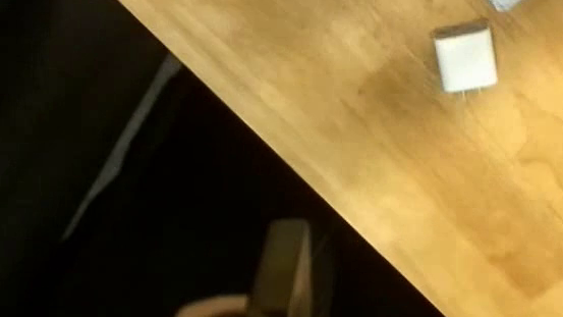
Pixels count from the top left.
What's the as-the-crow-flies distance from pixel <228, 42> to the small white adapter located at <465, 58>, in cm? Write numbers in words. Eighteen centimetres
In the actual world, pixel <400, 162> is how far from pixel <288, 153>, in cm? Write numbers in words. Nine centimetres
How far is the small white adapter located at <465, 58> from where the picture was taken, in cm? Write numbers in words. Fifty-four centimetres
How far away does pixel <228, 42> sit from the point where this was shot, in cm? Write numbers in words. Sixty centimetres
